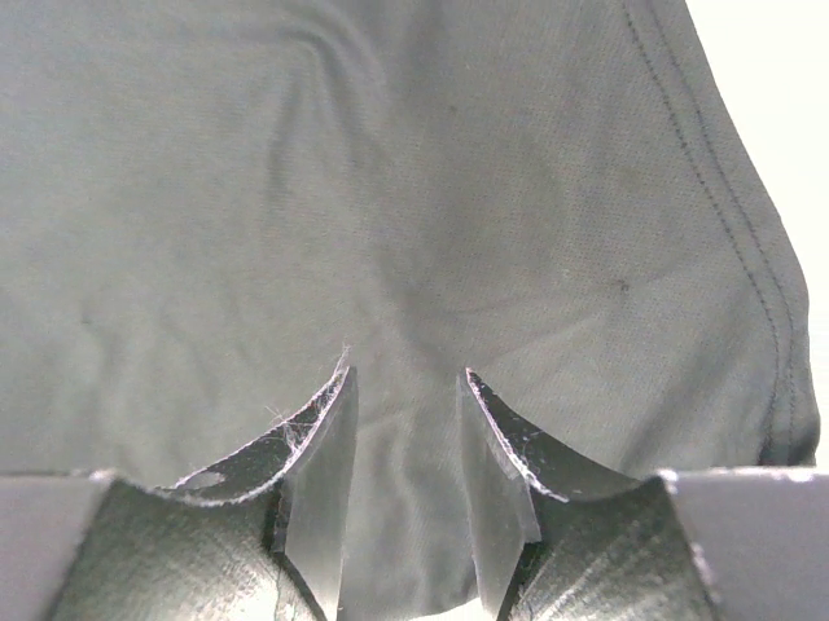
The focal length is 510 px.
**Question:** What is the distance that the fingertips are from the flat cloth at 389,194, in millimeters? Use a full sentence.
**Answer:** The distance from the fingertips to the flat cloth at 389,194 is 69 millimeters.

